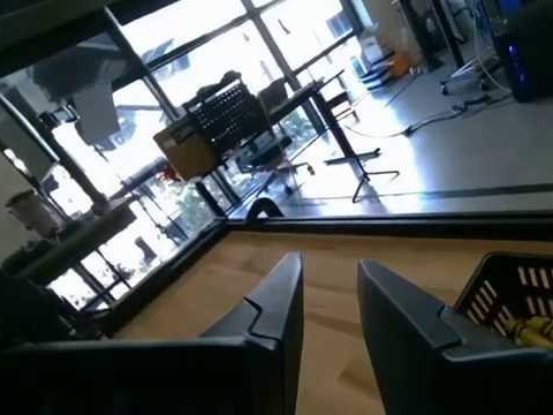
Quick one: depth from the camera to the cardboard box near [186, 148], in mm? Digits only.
2447

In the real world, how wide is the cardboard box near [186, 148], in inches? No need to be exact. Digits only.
11

